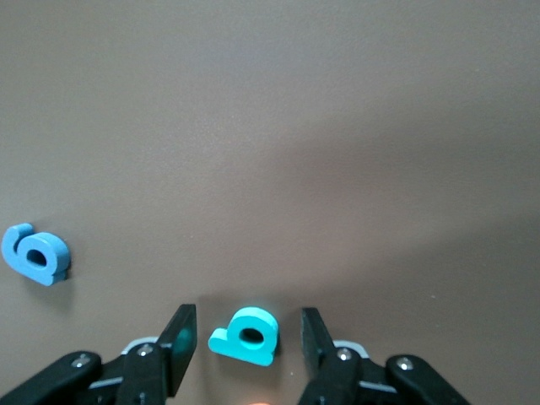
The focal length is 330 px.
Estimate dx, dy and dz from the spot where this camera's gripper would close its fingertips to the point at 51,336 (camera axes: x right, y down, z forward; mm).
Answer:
(-114, 15, 19)

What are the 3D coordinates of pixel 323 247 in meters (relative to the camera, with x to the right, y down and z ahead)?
(0.023, 0.020, 0.147)

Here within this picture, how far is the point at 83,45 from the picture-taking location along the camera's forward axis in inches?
5.98

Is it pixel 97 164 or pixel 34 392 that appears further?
pixel 97 164

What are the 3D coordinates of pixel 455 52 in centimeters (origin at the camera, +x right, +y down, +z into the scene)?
(7.1, -5.8, 12.5)

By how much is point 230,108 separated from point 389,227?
0.09 meters

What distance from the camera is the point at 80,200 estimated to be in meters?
0.17

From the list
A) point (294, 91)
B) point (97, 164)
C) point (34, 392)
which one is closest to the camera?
point (34, 392)

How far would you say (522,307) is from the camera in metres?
0.14

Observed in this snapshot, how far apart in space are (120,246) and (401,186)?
137mm

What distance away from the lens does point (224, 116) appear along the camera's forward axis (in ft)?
0.48

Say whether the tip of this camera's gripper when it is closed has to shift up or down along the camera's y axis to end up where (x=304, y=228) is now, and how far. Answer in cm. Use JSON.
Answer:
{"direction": "up", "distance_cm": 4.9}

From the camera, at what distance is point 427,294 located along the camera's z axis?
142 mm

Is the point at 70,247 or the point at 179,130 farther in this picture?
the point at 70,247

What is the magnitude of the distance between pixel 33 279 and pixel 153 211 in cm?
8.5

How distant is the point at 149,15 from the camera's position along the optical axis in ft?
0.47

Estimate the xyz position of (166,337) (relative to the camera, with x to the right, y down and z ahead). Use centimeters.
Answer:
(-4.1, 5.2, 12.6)

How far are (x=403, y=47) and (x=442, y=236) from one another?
79 millimetres

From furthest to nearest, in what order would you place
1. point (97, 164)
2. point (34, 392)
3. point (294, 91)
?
point (97, 164) → point (294, 91) → point (34, 392)

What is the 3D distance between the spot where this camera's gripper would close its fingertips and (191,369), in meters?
0.04

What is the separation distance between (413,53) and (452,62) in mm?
15

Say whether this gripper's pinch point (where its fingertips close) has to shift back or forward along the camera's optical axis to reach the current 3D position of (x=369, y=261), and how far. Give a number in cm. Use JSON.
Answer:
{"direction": "back", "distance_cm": 2.0}

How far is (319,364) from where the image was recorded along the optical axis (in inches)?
4.39

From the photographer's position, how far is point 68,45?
0.503 ft

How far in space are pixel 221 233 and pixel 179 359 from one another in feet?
0.18

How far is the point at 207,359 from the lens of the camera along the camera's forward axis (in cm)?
16.7
